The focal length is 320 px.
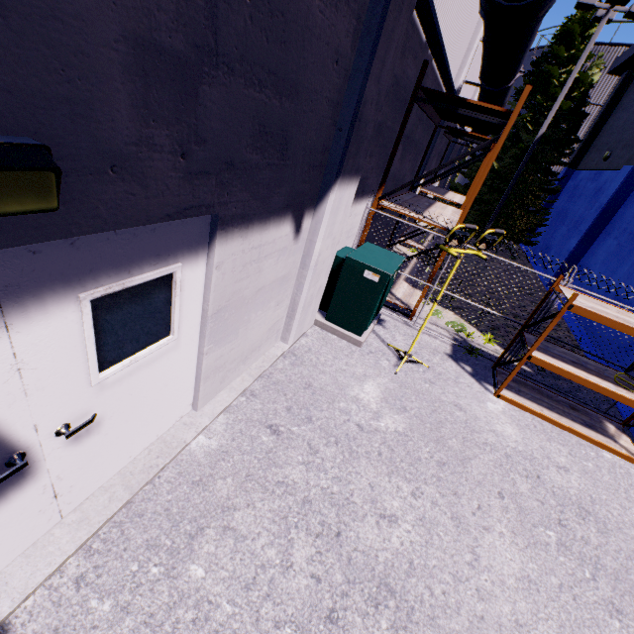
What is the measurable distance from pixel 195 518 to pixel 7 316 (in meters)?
2.40

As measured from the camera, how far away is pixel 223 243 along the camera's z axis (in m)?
2.88

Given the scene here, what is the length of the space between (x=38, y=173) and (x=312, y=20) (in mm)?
2557

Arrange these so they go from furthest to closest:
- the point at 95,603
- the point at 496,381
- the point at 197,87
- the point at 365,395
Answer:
the point at 496,381
the point at 365,395
the point at 95,603
the point at 197,87

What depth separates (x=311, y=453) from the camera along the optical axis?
3.94 m

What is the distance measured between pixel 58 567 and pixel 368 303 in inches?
196

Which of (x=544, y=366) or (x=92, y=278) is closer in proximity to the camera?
(x=92, y=278)

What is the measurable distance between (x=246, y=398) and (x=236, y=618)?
2.27 metres

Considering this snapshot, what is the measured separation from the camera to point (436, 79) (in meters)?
7.43

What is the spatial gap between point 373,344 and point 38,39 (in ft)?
19.2

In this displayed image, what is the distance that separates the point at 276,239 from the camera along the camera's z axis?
3777 mm

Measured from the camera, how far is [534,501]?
4.24 m

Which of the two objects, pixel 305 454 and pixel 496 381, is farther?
pixel 496 381

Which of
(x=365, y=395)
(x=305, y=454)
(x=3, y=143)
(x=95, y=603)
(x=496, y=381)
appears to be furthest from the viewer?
(x=496, y=381)

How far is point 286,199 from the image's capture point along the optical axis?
3.57m

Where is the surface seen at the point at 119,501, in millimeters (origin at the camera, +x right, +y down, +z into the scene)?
(-1817, 1698, 2914)

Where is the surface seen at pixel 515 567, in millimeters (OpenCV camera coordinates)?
(2161, 2722, 3449)

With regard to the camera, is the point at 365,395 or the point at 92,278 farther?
the point at 365,395

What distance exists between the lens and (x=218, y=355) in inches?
148

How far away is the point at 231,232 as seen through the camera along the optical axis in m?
2.91

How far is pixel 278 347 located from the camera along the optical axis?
5.41 meters

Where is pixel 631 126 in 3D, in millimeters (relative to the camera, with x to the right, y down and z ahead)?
(14480, -8779, 14594)

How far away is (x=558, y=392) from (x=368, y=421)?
16.1ft
